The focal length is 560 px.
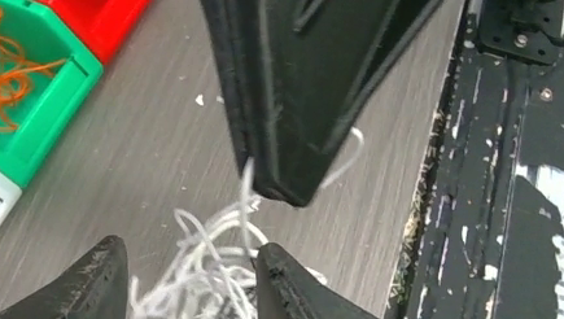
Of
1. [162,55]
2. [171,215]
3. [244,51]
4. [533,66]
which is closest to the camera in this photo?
[244,51]

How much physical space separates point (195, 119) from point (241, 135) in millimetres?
354

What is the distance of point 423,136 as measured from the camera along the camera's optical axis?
0.490 m

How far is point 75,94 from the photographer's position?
0.421 m

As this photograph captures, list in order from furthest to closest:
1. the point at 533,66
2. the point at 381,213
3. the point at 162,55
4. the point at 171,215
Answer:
the point at 533,66, the point at 162,55, the point at 381,213, the point at 171,215

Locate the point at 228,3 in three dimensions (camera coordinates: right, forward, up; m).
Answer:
(-0.011, 0.115, 0.032)

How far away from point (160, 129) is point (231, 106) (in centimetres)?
34.9

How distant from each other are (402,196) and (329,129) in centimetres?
35.1

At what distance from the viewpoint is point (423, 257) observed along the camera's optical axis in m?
0.440

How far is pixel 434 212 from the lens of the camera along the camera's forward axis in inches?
18.10

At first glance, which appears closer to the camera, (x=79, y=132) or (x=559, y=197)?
(x=79, y=132)

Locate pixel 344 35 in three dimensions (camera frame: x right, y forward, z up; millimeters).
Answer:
(13, 124, 26)

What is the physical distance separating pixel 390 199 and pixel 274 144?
358mm

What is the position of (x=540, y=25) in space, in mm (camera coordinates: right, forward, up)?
(229, 548, 120)

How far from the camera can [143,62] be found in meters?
0.484

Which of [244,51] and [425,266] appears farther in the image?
[425,266]

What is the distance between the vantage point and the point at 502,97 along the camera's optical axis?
1.703 feet

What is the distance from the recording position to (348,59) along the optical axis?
0.125 metres

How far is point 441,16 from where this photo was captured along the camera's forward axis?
1.820 ft

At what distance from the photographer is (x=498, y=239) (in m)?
0.456

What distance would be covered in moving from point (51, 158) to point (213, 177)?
0.132 meters

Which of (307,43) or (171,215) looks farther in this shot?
(171,215)

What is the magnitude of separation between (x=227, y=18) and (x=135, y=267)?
1.052ft
